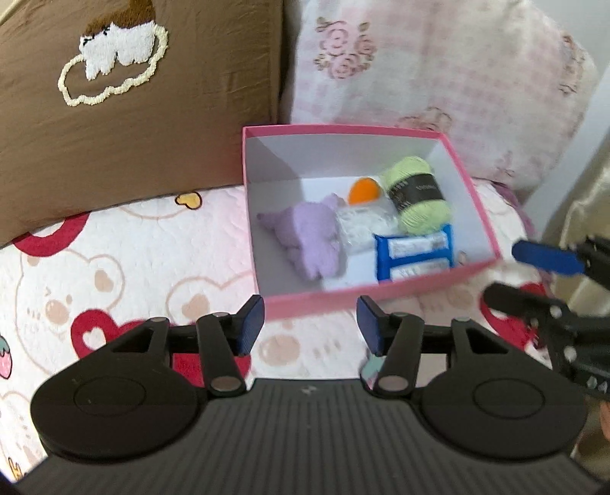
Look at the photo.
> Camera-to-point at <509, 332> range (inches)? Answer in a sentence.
Relative to the camera, the point at <509, 332> sits at a depth of 13.6 in.
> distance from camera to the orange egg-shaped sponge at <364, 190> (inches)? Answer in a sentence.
The orange egg-shaped sponge at <364, 190> appears at a camera distance of 15.3 in.
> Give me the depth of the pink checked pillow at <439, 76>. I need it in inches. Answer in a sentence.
Seen from the camera, the pink checked pillow at <439, 76> lies at a depth of 12.1 in.
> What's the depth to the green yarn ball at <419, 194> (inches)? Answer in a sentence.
In camera coordinates, the green yarn ball at <419, 194> has a depth of 14.1 in.
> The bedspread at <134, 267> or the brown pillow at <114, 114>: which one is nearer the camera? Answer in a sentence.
Of the two, the bedspread at <134, 267> and the brown pillow at <114, 114>, the one nearest the camera is the brown pillow.
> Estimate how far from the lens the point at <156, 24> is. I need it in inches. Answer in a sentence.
The point at <156, 24> sits 7.8 in from the camera.
